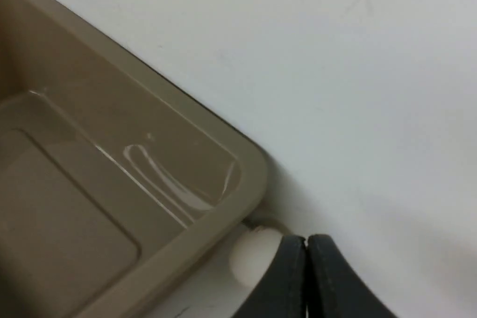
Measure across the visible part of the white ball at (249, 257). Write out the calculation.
Actual size: about 4.1 cm
Edge pixels: (237, 280), (267, 227)
Size in pixels = sqrt((267 - 237)^2 + (280 - 227)^2) = 61 px
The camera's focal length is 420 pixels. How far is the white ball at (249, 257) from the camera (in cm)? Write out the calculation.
Distance = focal length * actual size / size in pixels = 420 * 4.1 / 61 = 28.2 cm
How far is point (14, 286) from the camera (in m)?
0.267
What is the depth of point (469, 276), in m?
0.201
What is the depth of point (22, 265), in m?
0.276
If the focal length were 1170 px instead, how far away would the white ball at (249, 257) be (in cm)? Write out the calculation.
Distance = focal length * actual size / size in pixels = 1170 * 4.1 / 61 = 78.6 cm
